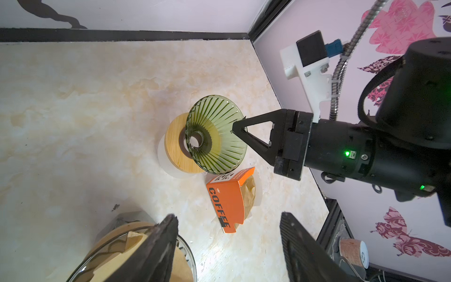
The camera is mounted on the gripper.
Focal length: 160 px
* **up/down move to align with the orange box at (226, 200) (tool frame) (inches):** down: 6.5
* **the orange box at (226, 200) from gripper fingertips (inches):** 9.2
